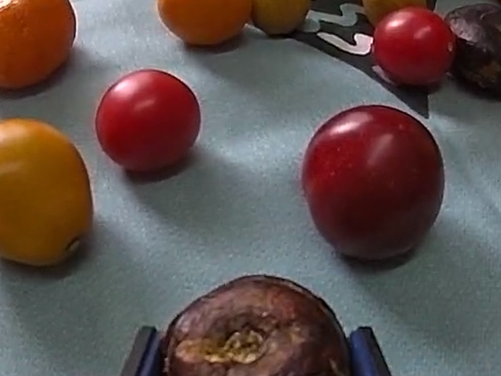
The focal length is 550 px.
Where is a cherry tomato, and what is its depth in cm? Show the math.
Position in the image: (147, 115)
Opposite edges: (110, 158), (184, 84)
Size in pixels = sqrt((184 - 110)^2 + (158 - 84)^2) = 105 px
Actual size: about 3.0 cm
Depth = focal length * actual size / size in pixels = 550 * 3.0 / 105 = 15.7 cm
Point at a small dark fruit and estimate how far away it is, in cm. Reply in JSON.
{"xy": [255, 356], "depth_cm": 10.5}
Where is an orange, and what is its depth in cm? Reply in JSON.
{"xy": [19, 30], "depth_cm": 17.0}
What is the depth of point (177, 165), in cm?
16.6
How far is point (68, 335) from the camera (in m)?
0.129
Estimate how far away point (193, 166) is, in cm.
16.6
